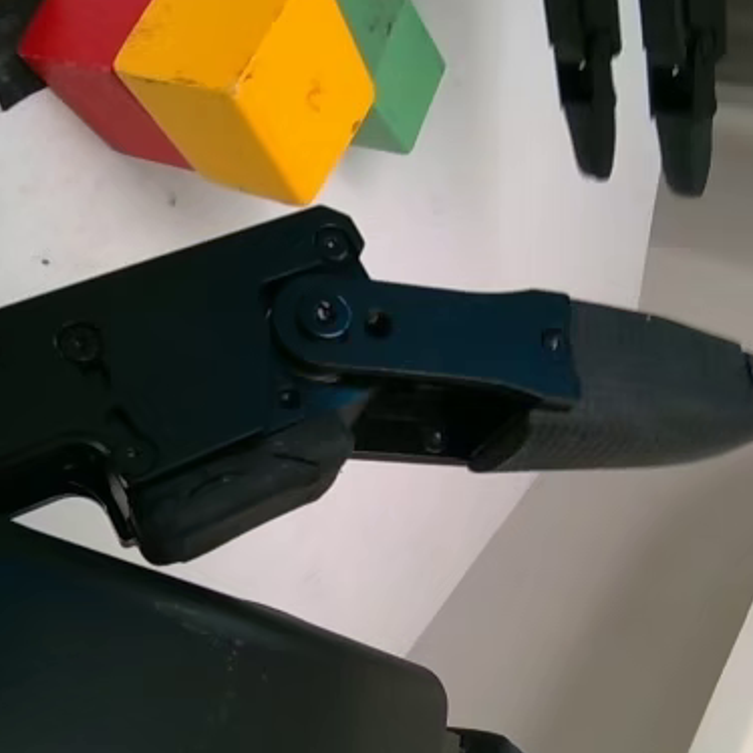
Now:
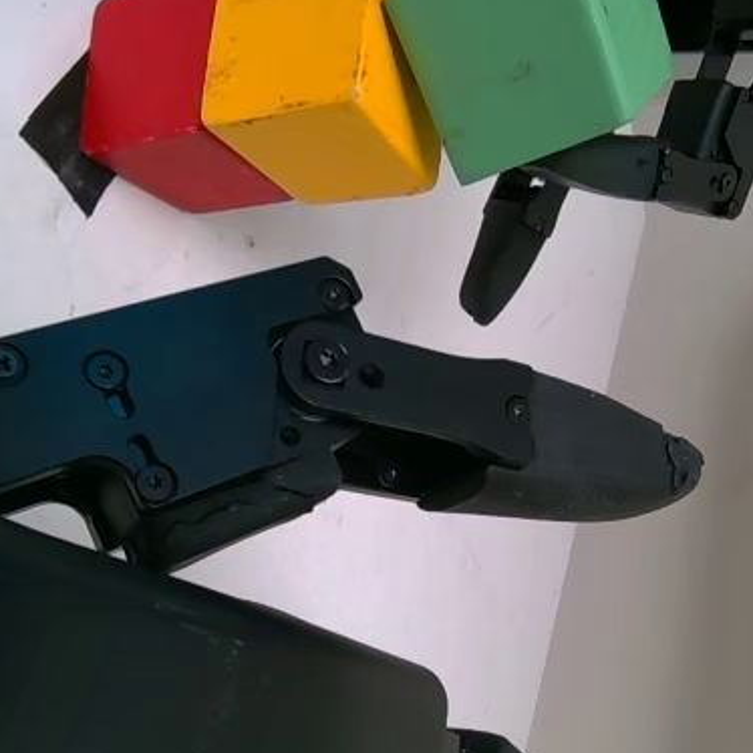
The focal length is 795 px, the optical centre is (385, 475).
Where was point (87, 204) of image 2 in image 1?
[6, 99]
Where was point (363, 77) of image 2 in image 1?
[246, 79]
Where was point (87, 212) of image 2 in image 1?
[4, 106]
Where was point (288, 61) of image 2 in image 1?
[198, 43]
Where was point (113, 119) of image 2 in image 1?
[52, 35]
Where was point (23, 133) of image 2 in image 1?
out of view
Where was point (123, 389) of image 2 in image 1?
on the gripper
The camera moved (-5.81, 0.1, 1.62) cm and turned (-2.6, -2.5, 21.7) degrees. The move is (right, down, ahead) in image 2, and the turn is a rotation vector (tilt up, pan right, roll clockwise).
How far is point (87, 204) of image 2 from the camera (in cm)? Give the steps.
In image 1: (6, 99)
Lens distortion: small
With the camera's turn undone = (6, 99) rotated by (2.6, 2.5, -21.7) degrees = (-77, 225)
Shift in x = -77 - 87 = -164 px
Pixels from centre = -77 - 385 = -462 px
Depth = (focal length × move right - pixels from centre × move ahead) / shift = (795 × (-5.81) - (-462) × 1.62) / (-164) = (-4618.95 - (-748.44)) / (-164) = -3870.51 / (-164) = 23.6 cm
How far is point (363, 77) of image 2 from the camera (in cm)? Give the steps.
In image 1: (246, 79)
Lens distortion: small
With the camera's turn undone = (246, 79) rotated by (2.6, 2.5, -21.7) degrees = (134, 113)
Shift in x = 134 - 363 = -229 px
Pixels from centre = 134 - 385 = -251 px
Depth = (focal length × move right - pixels from centre × move ahead) / shift = (795 × (-5.81) - (-251) × 1.62) / (-229) = (-4618.95 - (-406.62)) / (-229) = -4212.33 / (-229) = 18.4 cm
